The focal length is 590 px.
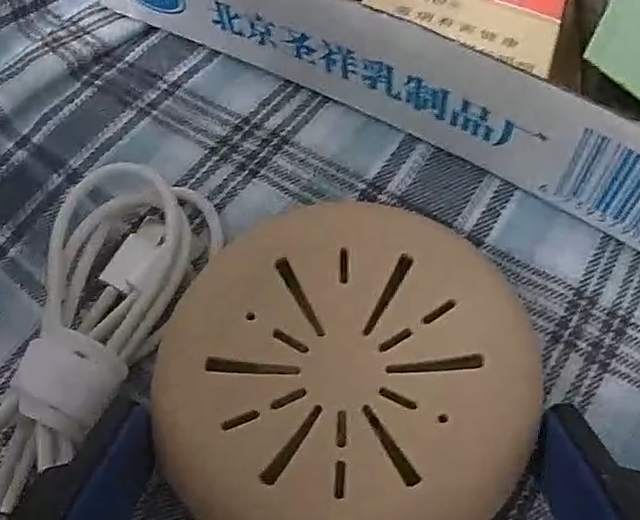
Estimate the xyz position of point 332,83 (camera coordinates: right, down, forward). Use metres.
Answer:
(0.003, -0.050, 0.159)

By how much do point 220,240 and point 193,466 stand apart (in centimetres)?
6.0

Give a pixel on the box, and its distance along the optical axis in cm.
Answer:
[463,103], 13.4 cm

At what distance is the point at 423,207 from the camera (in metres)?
0.151

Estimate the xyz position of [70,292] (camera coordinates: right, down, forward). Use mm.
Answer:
(-59, 8, 129)

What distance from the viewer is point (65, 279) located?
0.131 meters

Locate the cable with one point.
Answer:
(92, 340)

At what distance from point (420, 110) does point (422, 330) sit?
0.202 feet

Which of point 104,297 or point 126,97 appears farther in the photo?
point 126,97

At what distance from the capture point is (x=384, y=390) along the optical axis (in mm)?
111

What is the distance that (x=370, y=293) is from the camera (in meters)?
0.120

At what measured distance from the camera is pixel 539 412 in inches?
4.27

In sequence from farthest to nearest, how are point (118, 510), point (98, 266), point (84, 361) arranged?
point (98, 266)
point (84, 361)
point (118, 510)

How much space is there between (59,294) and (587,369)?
12.5 centimetres

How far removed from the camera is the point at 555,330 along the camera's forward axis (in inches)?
5.16

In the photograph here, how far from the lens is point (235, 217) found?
0.496ft

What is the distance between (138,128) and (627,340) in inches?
5.84

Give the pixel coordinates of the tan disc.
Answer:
(345, 394)

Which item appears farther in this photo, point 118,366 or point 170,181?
point 170,181

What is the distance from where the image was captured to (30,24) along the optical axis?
19.8 centimetres
